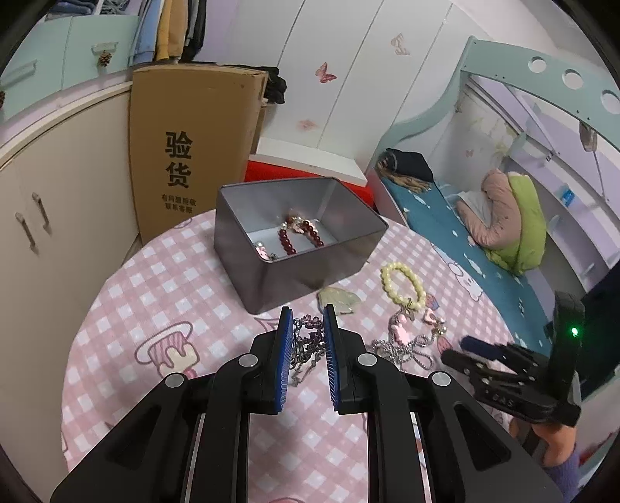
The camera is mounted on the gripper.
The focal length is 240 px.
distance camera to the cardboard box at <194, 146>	0.675 m.
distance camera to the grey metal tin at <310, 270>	0.193 m.
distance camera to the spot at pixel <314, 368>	0.178 m.
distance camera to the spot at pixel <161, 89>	0.503 m.
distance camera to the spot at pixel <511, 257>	1.064 m.
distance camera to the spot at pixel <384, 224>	0.231 m.
